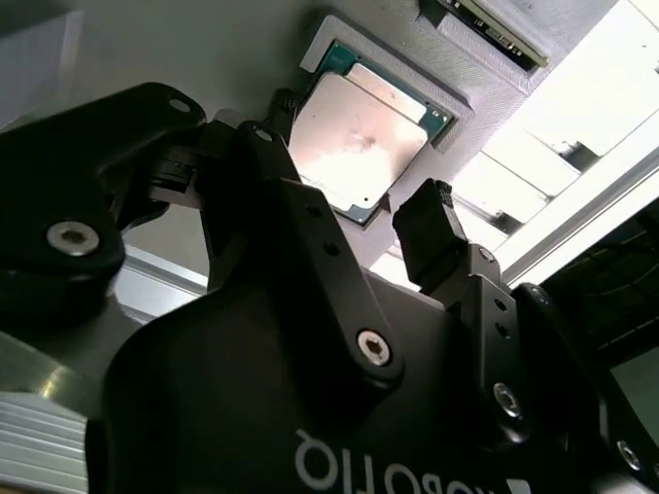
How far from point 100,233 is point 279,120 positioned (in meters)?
0.077

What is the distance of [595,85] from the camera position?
0.146 meters

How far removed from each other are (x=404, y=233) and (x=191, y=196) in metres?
0.078

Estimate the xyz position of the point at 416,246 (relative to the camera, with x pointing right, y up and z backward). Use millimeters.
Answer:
(31, 0, -143)

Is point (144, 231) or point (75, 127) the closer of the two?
point (75, 127)

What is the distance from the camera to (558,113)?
0.502ft

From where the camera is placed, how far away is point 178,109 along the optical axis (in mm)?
104

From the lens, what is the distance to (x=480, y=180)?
17.2 centimetres

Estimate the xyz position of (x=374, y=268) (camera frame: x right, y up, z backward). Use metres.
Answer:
(0.024, -0.011, -0.206)

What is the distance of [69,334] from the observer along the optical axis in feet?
0.202

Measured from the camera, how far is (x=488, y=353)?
8.5 cm

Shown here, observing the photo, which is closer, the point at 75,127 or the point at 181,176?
the point at 75,127

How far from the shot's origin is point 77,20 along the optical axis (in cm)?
12.9

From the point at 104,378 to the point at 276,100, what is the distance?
0.104m

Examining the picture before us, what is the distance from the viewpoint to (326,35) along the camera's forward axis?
0.394ft

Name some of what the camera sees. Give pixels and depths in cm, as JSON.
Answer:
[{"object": "cpu", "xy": [360, 128], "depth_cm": 13.6}]

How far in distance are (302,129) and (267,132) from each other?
23mm

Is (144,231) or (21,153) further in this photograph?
(144,231)
